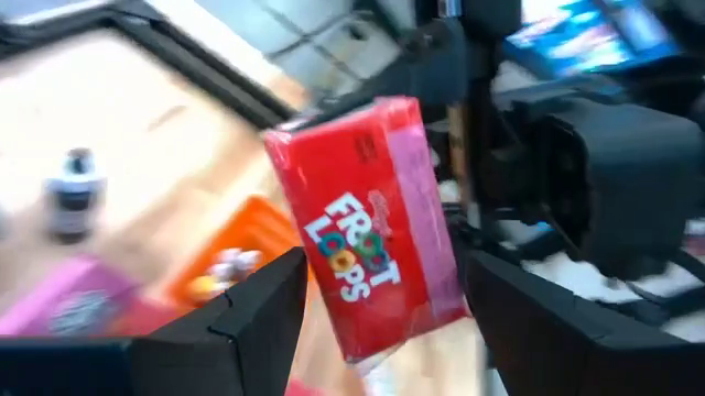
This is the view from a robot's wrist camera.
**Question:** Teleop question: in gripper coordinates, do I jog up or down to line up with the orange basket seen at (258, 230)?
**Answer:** Down.

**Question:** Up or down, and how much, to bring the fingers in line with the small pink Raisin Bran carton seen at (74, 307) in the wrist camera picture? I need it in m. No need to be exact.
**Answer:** Down: 0.07 m.

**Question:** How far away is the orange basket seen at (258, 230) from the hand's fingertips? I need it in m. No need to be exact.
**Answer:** About 0.33 m.

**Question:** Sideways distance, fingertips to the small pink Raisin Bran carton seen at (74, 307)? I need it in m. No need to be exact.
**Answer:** Left: 0.17 m.

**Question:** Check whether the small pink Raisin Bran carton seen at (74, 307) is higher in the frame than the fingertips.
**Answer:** No.

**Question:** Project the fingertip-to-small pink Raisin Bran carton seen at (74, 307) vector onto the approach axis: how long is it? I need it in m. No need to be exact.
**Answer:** About 0.07 m.

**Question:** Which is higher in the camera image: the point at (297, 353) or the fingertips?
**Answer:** The fingertips.

